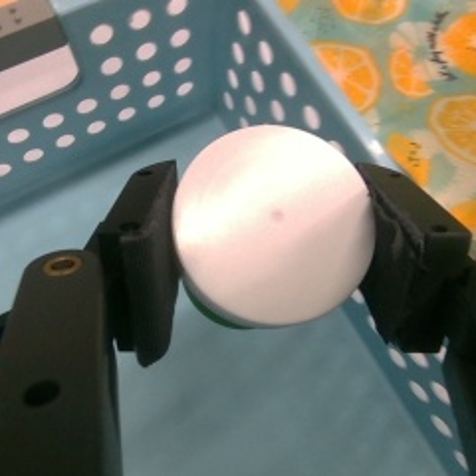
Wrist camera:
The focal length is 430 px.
the smooth white round lid grip opening (millimeters) = 37
